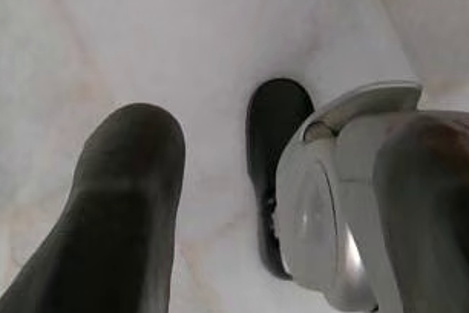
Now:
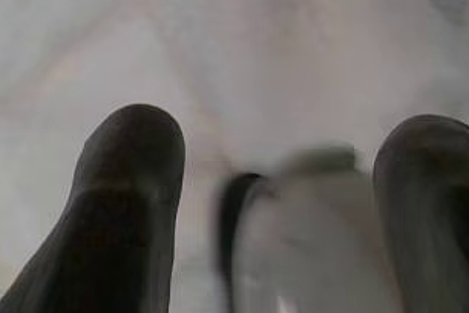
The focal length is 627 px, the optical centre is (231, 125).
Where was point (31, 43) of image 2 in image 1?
hidden
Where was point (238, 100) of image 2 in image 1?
out of view
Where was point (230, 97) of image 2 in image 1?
out of view
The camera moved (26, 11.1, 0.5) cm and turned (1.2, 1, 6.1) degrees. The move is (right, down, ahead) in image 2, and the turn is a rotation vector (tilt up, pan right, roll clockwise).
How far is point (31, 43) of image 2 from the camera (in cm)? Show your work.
Same point in image 1: hidden, so can't triangulate
Depth by eye ≈ 62.9 cm
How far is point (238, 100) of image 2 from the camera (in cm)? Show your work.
Same point in image 1: out of view, so can't triangulate
Depth by eye ≈ 63.4 cm
